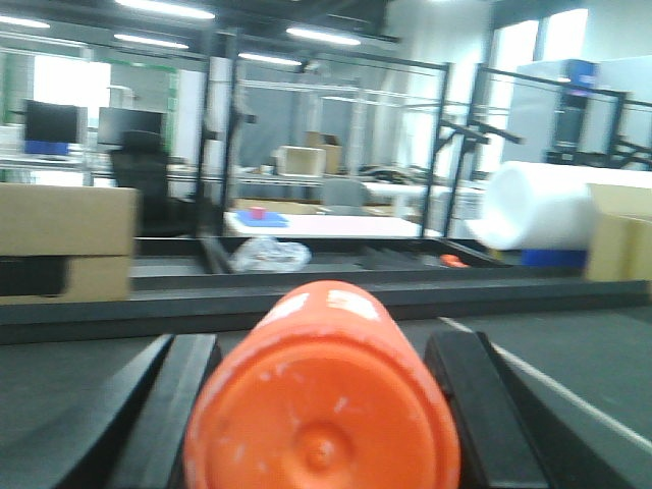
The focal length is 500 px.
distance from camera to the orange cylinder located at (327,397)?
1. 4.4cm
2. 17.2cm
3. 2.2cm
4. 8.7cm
4
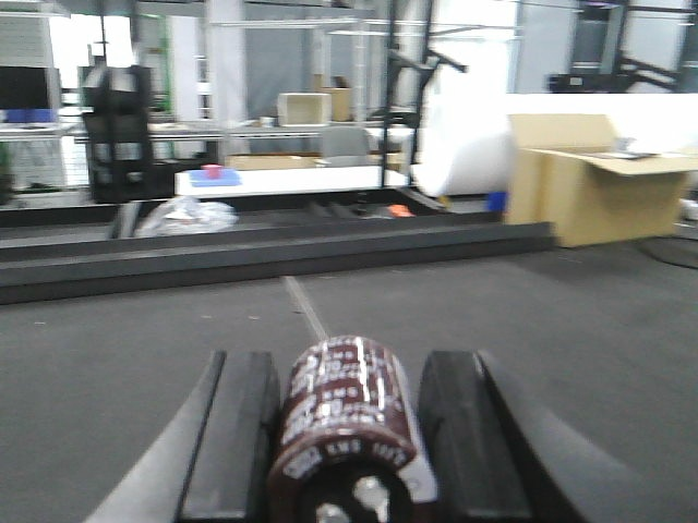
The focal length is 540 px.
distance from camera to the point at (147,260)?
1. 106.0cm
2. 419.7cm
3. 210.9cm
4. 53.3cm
1
